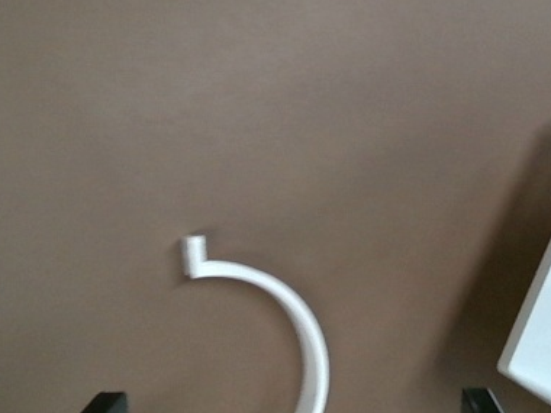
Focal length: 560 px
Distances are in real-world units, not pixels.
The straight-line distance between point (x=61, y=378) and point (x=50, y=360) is 1.4 cm.
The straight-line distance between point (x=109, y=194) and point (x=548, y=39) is 40.2 cm.
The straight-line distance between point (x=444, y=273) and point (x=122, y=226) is 25.0 cm.
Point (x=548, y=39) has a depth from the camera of 48.8 cm.
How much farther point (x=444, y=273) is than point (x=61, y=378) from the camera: 9.4 cm.
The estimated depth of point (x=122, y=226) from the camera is 36.4 cm.
